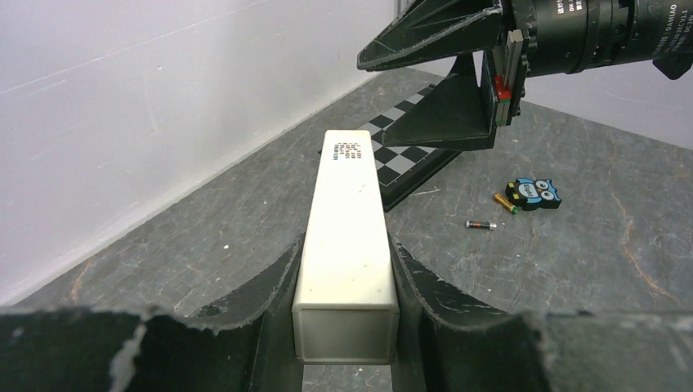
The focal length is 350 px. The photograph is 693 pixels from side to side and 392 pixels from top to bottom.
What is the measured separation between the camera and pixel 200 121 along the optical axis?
0.598 m

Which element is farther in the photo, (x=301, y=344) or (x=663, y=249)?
(x=663, y=249)

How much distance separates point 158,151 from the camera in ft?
1.850

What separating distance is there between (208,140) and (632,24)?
0.593 meters

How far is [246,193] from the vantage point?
1.961ft

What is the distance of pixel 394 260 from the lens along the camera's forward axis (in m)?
0.114

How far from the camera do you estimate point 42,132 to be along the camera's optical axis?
44.4 centimetres

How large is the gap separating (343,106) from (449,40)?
60.7cm

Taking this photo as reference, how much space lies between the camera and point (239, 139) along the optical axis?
0.673 meters

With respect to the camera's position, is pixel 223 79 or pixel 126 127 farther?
pixel 223 79

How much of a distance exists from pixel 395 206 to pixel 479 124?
0.299 metres

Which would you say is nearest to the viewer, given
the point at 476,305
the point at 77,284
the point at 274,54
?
the point at 476,305

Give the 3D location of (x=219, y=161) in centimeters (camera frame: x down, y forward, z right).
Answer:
(-6.6, 65.5, -24.6)

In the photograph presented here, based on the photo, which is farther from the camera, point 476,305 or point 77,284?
point 77,284

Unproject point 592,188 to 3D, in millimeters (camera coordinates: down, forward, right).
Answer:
(-14, 554, 381)

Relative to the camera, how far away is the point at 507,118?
244mm

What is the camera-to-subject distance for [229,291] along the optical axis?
466mm

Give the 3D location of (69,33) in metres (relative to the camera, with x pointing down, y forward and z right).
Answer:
(-0.198, 0.425, -0.343)

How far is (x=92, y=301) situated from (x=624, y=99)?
933 mm

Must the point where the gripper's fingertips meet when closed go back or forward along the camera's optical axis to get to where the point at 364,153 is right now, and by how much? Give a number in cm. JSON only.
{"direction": "forward", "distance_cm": 3.8}

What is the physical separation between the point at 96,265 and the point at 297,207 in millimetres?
304

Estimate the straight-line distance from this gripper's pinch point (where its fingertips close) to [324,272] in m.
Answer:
0.043

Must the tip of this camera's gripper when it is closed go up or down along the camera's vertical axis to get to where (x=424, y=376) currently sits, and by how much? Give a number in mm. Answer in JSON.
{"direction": "down", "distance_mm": 19}

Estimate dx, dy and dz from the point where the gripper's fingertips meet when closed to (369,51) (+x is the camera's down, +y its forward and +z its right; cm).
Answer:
(-10.4, 5.6, 1.2)

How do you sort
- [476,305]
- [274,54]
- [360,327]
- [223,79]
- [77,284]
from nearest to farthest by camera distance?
1. [476,305]
2. [360,327]
3. [77,284]
4. [223,79]
5. [274,54]

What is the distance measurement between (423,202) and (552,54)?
0.352 metres

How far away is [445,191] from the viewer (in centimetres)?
57.1
